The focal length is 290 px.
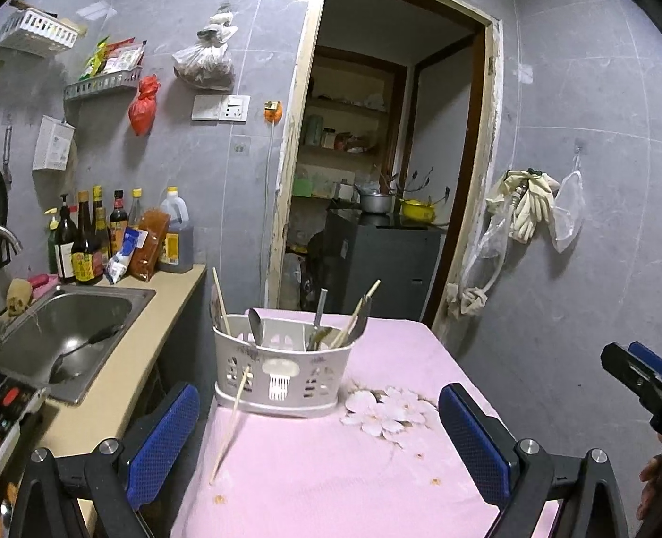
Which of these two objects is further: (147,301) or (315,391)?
(147,301)

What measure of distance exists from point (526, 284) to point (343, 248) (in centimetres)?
88.3

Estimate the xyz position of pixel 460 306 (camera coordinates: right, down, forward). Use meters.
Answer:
(0.485, 0.131, 1.009)

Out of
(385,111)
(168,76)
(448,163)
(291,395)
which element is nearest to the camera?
(291,395)

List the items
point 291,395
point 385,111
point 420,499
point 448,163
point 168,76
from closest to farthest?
1. point 420,499
2. point 291,395
3. point 168,76
4. point 448,163
5. point 385,111

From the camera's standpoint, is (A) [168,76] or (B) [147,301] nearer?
(B) [147,301]

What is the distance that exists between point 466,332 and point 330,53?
6.779ft

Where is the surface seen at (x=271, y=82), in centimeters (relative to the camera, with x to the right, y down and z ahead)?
(-17.0, -57.3, 74.3)

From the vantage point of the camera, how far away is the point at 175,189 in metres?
0.741

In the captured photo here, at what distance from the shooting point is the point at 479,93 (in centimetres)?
91.9

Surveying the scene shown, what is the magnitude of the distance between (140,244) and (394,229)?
1.089 meters

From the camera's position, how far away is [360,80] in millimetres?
1959

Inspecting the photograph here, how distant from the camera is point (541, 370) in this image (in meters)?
0.725

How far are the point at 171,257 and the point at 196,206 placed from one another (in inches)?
7.04

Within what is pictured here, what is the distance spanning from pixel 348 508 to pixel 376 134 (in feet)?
7.651

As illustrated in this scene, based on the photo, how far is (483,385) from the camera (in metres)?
0.995

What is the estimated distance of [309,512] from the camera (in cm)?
23.6

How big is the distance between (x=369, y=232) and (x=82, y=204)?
1144 mm

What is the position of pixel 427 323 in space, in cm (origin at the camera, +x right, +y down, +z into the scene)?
(43.7, 23.8, 125.4)

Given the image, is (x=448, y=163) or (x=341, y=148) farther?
(x=341, y=148)

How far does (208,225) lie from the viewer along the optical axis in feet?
2.793

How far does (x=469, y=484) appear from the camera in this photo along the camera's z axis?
28.0 centimetres

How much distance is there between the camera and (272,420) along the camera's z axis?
367 millimetres
